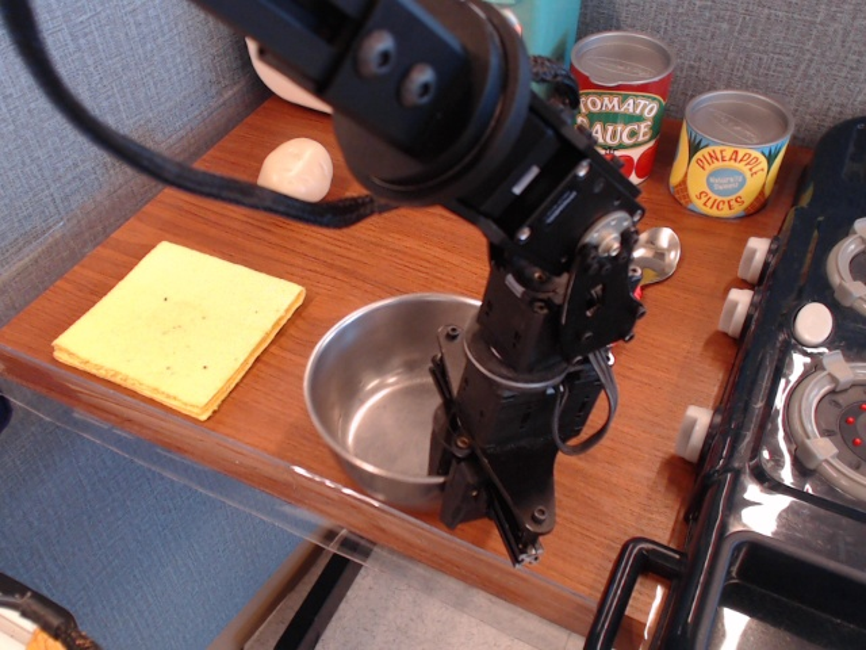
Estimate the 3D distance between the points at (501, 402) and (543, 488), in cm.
3.9
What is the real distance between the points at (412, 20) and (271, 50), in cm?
2.8
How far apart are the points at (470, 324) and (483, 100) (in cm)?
13.2
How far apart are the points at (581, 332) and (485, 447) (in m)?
0.072
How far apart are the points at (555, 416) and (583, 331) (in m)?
0.059
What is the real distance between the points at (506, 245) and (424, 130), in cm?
11.4
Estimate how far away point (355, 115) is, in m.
0.156
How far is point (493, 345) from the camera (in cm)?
28.5
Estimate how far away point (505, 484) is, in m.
0.302
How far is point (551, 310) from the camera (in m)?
0.257
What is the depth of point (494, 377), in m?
0.278
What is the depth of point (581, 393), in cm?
30.4
